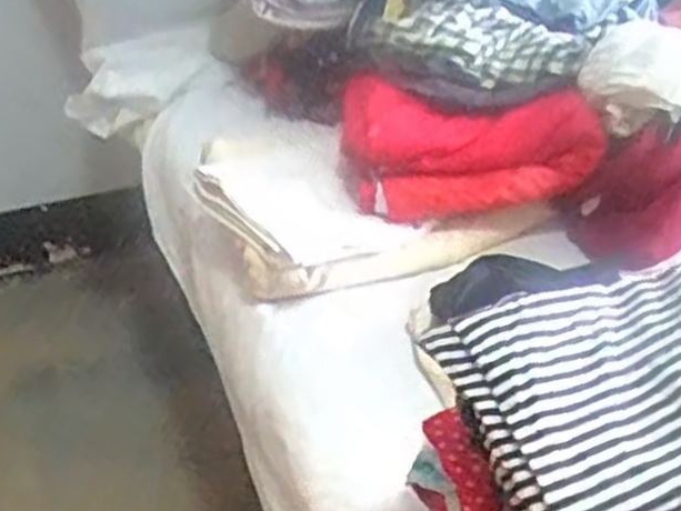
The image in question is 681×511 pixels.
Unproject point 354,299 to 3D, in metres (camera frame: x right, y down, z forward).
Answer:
(0.016, 0.046, 0.924)

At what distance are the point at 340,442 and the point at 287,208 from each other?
15.30 inches

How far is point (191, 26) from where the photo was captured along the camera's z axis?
149.4 centimetres

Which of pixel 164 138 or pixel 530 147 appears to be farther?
pixel 164 138

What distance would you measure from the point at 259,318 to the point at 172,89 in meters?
0.542

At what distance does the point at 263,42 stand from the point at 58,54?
52.7cm

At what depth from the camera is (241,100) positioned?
134.3 centimetres

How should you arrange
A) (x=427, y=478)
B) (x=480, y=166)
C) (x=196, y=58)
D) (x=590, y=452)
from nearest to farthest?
(x=590, y=452), (x=427, y=478), (x=480, y=166), (x=196, y=58)

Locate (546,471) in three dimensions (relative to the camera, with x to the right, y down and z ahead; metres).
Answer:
(0.109, 0.115, 0.464)

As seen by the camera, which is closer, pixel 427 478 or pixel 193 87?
pixel 427 478

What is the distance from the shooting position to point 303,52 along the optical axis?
1250mm

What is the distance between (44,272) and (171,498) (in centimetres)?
67.6

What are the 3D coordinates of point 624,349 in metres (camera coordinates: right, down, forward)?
(0.170, 0.056, 0.519)

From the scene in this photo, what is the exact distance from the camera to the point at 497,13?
1160 mm

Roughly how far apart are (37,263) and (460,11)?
1091 mm

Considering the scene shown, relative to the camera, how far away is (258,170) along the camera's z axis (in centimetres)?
110.4

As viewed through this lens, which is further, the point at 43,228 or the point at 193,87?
the point at 43,228

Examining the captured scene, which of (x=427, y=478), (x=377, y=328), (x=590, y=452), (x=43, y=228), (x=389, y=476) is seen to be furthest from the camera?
(x=43, y=228)

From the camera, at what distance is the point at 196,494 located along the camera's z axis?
1365 mm

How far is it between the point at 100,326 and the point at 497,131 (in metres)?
1.142

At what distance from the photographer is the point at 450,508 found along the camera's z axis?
572mm

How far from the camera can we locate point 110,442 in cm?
151.4

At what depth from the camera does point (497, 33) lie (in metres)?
1.126
